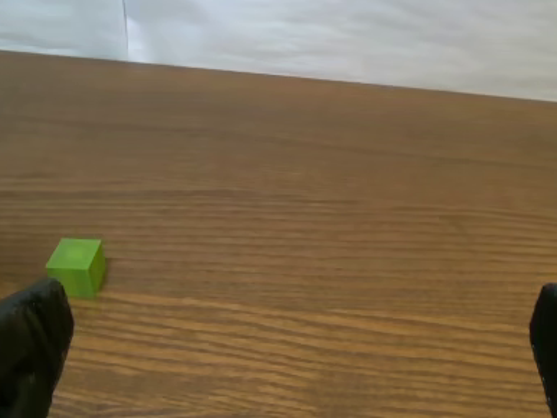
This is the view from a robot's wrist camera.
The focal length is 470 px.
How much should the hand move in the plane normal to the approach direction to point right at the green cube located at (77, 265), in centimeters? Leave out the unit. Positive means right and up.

[-14.4, -12.4]

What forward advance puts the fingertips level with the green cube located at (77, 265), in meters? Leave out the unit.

0.155

